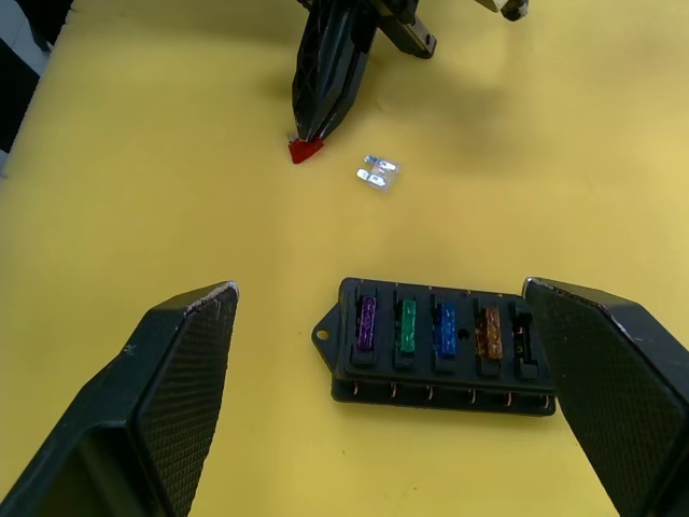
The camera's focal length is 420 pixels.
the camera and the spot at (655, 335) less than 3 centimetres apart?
no
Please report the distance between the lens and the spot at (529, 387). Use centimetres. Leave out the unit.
16.4
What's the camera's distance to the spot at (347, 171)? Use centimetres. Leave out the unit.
22.1
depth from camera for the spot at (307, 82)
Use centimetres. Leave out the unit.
21.1
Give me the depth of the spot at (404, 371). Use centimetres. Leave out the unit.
16.2
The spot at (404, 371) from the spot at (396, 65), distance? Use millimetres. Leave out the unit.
184
